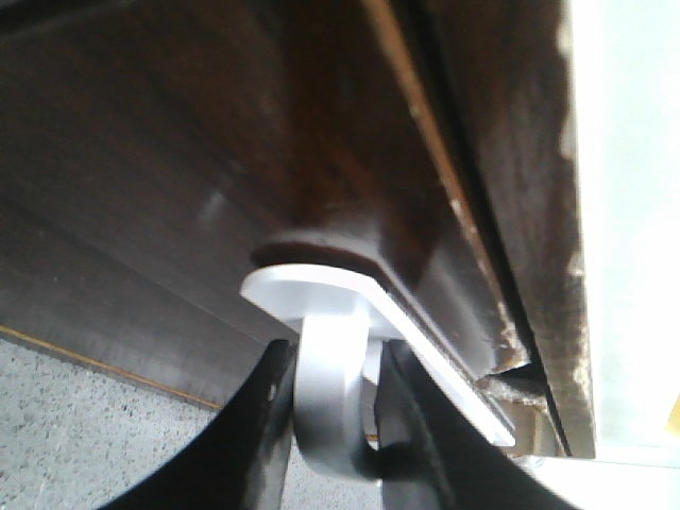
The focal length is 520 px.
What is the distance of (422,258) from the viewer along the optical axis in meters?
0.097

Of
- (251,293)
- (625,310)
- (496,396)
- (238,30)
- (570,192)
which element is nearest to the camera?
(238,30)

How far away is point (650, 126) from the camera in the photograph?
7.2 cm

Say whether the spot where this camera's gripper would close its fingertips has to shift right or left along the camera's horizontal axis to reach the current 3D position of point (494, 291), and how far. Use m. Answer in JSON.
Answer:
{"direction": "right", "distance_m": 0.032}

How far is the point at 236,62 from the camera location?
0.196 feet

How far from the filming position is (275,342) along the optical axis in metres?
0.112

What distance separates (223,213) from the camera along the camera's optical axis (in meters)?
0.091

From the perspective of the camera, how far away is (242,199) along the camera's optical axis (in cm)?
8.6

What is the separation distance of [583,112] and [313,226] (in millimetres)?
45

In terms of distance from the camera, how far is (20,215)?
0.103 meters

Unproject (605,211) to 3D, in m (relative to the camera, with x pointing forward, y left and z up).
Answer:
(0.092, -0.046, 0.004)

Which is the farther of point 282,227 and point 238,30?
point 282,227

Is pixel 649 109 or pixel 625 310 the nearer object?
pixel 649 109

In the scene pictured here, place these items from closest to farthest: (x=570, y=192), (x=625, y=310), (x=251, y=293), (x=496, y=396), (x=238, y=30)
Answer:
(x=238, y=30)
(x=570, y=192)
(x=251, y=293)
(x=625, y=310)
(x=496, y=396)

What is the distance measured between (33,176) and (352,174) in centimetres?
5.5

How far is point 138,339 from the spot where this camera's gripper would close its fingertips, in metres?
0.096

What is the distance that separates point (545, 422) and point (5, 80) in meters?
0.230

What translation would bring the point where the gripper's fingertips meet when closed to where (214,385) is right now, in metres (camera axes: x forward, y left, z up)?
(0.117, 0.056, -0.034)

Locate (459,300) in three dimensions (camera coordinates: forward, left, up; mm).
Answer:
(112, -25, -14)

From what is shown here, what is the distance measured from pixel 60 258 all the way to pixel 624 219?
4.71 inches

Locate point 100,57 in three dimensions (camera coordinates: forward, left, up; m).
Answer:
(0.062, 0.028, 0.021)

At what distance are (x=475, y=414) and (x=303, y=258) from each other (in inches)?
1.64

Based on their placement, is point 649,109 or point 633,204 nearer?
point 649,109

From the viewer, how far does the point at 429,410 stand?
3.44 inches

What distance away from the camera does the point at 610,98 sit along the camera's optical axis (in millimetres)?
67

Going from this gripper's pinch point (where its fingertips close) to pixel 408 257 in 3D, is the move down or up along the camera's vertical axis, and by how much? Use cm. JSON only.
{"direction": "up", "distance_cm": 2.9}
